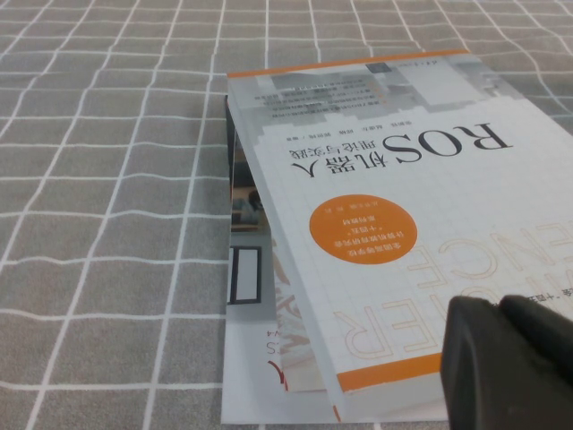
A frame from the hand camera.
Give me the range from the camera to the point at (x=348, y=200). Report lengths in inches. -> 10.2 inches
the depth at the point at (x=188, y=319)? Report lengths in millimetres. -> 279 millimetres
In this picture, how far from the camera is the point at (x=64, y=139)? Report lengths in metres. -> 0.404 metres
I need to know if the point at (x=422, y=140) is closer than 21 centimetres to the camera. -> no
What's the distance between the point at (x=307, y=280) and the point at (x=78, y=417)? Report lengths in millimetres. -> 117 millimetres
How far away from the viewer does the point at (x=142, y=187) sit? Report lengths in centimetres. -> 36.2 centimetres
